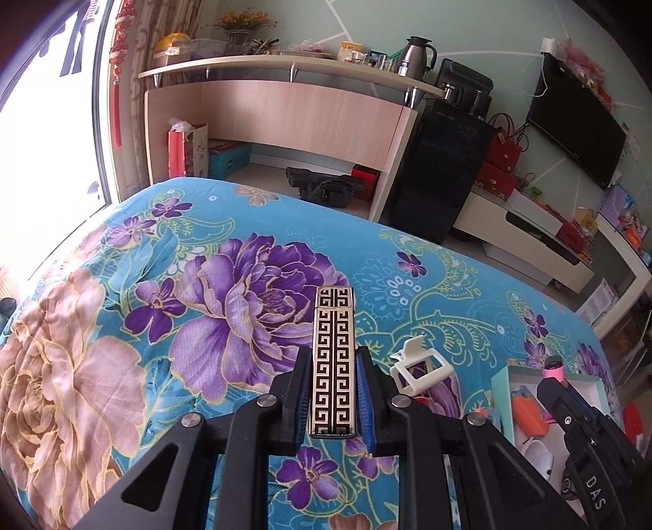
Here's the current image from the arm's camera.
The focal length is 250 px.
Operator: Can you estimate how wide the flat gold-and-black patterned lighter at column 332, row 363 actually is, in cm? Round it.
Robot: Somewhere near 2 cm.
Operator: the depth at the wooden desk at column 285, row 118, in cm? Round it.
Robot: Close to 113 cm.
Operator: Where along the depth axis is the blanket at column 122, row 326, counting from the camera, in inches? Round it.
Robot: Approximately 7 in.
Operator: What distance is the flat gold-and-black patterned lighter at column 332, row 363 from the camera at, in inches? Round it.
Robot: 4 in.
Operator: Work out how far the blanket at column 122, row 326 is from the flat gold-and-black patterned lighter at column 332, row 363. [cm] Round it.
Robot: Straight line: 21 cm.
